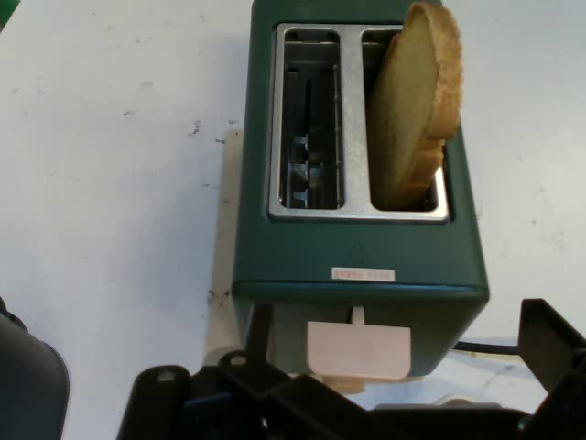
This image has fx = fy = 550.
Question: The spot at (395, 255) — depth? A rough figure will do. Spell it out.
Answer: Twenty-seven centimetres.

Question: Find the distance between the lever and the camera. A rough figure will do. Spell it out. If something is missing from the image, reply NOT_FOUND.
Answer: Twenty-seven centimetres.

